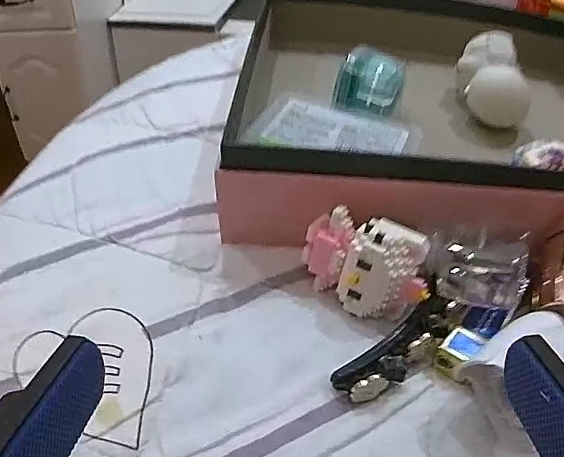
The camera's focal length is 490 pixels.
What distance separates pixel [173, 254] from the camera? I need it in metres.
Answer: 0.237
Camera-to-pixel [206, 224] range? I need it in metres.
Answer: 0.253
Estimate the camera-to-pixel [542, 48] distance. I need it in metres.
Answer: 0.377
